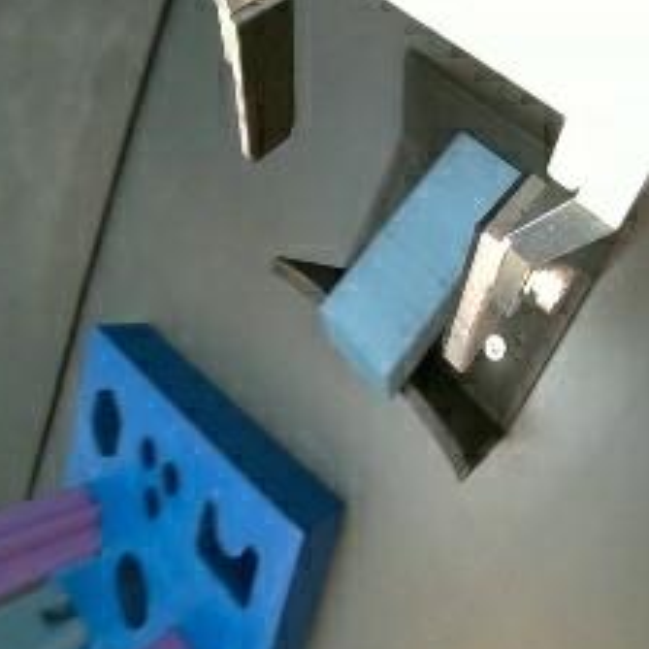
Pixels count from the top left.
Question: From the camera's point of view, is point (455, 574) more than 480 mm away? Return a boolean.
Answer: False

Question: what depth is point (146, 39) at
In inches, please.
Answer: That's 15.5 in.

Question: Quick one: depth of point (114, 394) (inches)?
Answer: Close to 13.9 in.

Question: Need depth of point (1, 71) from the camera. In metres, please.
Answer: That's 0.382 m.

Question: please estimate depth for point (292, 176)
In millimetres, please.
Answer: It's roughly 322 mm from the lens.

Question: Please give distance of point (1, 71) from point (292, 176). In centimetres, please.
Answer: My estimate is 27.2 cm.

